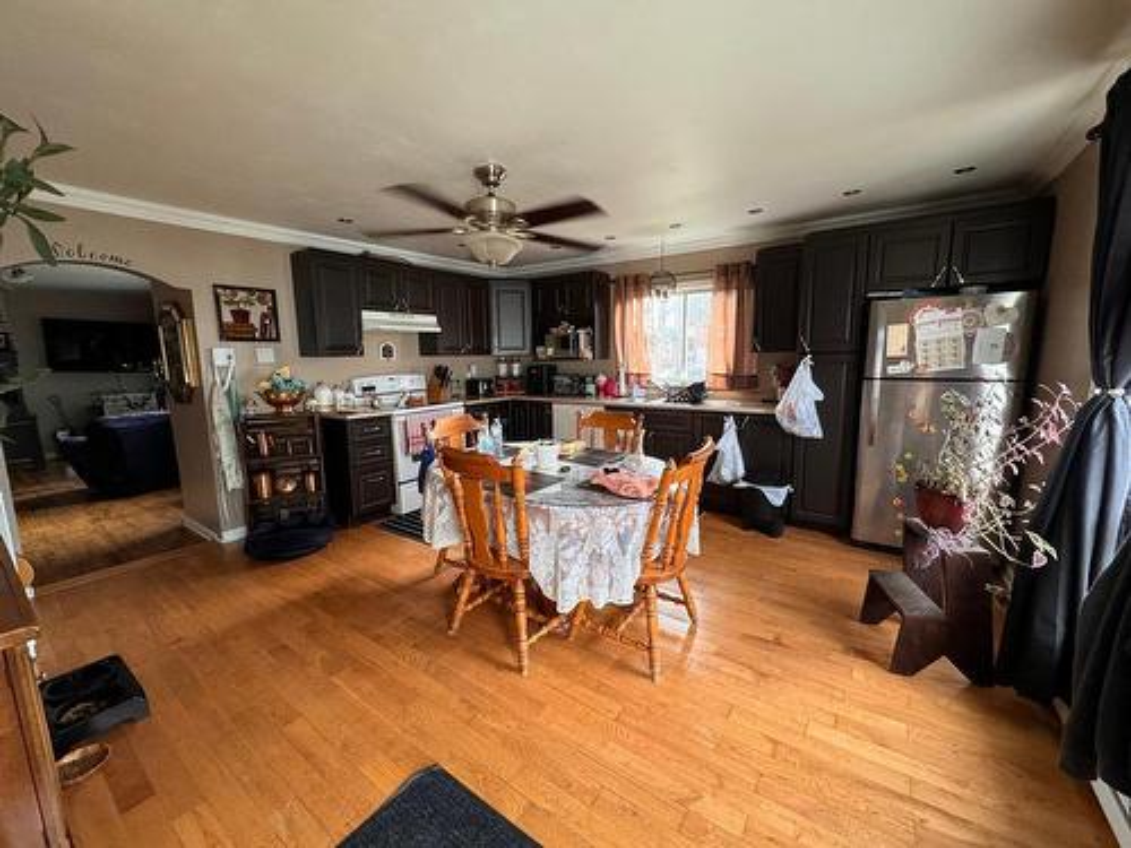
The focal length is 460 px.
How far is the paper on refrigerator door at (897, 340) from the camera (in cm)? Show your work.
Edges: (897, 323), (897, 358)
Real size ≈ 23.7 cm
Size in the image = 358 - 323 = 35 px
Distance from the camera = focal length * real size / size in the image = 460 * 23.7 / 35 = 311.5 cm
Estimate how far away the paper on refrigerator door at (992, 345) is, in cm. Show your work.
Edges: (990, 326), (989, 365)
Real size ≈ 23.3 cm
Size in the image = sqrt((990 - 989)^2 + (365 - 326)^2) = 39 px
Distance from the camera = focal length * real size / size in the image = 460 * 23.3 / 39 = 274.8 cm
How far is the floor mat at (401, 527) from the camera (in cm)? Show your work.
Edges: (379, 525), (423, 525)
Real size ≈ 37.3 cm
Size in the image = 423 - 379 = 44 px
Distance from the camera = focal length * real size / size in the image = 460 * 37.3 / 44 = 390.0 cm
